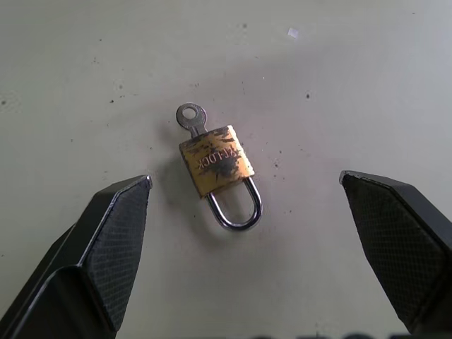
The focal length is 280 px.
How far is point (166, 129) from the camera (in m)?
0.128
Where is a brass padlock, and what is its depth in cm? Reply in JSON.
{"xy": [215, 161], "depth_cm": 11.0}
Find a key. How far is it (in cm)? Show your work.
Pixel: (191, 117)
Edges: (183, 127), (203, 108)
Size in pixels = sqrt((203 - 183)^2 + (127 - 108)^2) = 28 px
Actual size: about 1.3 cm
Depth = focal length * actual size / size in pixels = 280 * 1.3 / 28 = 13.0 cm
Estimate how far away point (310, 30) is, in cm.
15.6
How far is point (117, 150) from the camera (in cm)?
12.3
